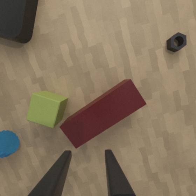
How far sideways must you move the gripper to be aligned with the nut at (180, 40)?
Close to 15.5 cm to the right.
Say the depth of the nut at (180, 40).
I'd say 20.0 cm.
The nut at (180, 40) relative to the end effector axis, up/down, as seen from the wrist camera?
Nudge it 13.6 cm up.
